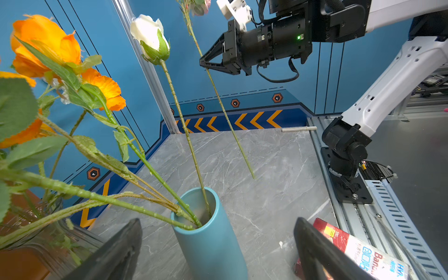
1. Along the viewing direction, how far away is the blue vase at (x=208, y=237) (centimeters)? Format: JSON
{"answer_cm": 20.1}
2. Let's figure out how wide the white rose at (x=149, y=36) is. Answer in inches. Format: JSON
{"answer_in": 1.5}
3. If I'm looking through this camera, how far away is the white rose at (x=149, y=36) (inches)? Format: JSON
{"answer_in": 8.9}
